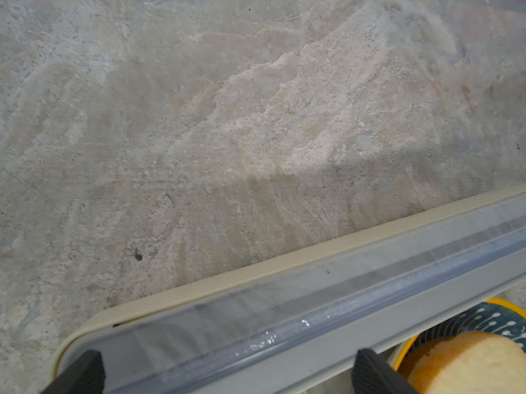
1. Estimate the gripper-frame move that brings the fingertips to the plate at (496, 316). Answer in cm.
Using the gripper's own axes, the move from the fingertips to the plate at (496, 316) is 19.4 centimetres right, 8.2 centimetres down and 9.0 centimetres forward.
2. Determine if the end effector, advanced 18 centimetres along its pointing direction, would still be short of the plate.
Nope
